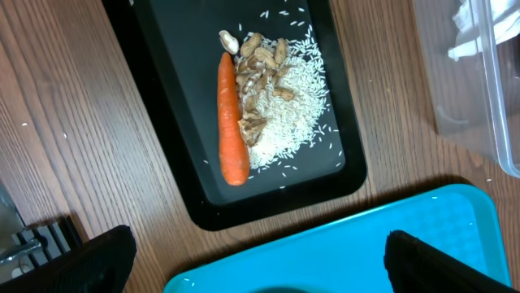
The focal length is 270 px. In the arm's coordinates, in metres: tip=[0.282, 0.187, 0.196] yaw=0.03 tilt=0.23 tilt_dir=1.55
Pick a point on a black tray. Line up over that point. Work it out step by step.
Black tray: at (166, 29)
Going straight down, the gripper lands at: (258, 141)
Offset right in the picture ≈ -0.094 m
Offset up in the picture ≈ 0.110 m
Picture right, in the arm's axes = (cos(yaw), sin(yaw)) = (cos(0.03), sin(0.03)) = (1.000, 0.030)
Picture up, in the arm's axes = (-sin(yaw), cos(yaw)) = (-0.030, 1.000)
Move = offset right × picture right + offset up × picture up = -0.094 × (1.000, 0.030) + 0.110 × (-0.030, 1.000) = (-0.097, 0.107) m
New position = tip + move = (0.282, 0.187) + (-0.097, 0.107) = (0.185, 0.294) m
Distance to move = √((-0.097)² + 0.107²) = 0.144 m
Lined up already (within 0.02 m)? 0.144 ≥ 0.02, so no
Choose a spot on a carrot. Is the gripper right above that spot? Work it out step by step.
Carrot: at (233, 154)
Going straight down, the gripper lands at: (258, 141)
Offset right in the picture ≈ -0.025 m
Offset up in the picture ≈ -0.013 m
Picture right, in the arm's axes = (cos(yaw), sin(yaw)) = (cos(0.03), sin(0.03)) = (1.000, 0.030)
Picture up, in the arm's axes = (-sin(yaw), cos(yaw)) = (-0.030, 1.000)
Move = offset right × picture right + offset up × picture up = -0.025 × (1.000, 0.030) + (-0.013) × (-0.030, 1.000) = (-0.025, -0.014) m
New position = tip + move = (0.282, 0.187) + (-0.025, -0.014) = (0.257, 0.173) m
Distance to move = √((-0.025)² + (-0.014)²) = 0.029 m
Lined up (within 0.02 m)? 0.029 ≥ 0.02, so no
